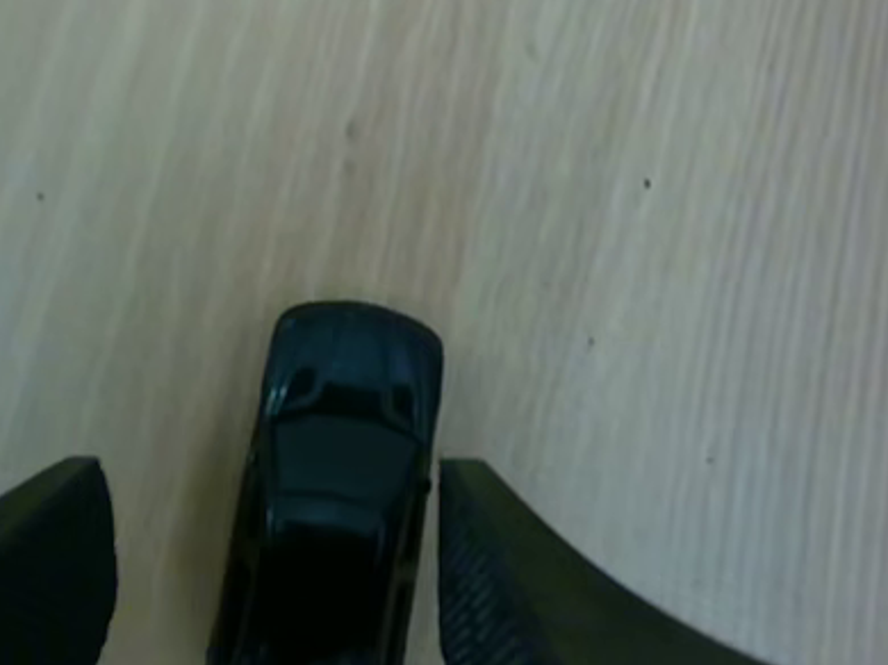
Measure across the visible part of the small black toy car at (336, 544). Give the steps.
Physical span ≈ 2.7 cm
Endpoints: (233, 529), (418, 557)
Apparent span = √((418 - 233)² + (557 - 529)²) = 187 px
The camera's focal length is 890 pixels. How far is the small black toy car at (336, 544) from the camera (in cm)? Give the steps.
Distance = focal length · physical span / apparent span = 890 · 2.7 / 187 = 12.9 cm
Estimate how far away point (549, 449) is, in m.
0.147
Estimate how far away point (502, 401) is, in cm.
14.8
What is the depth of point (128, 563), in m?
0.141
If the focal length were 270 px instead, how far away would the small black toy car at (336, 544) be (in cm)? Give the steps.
Distance = focal length · physical span / apparent span = 270 · 2.7 / 187 = 3.9 cm
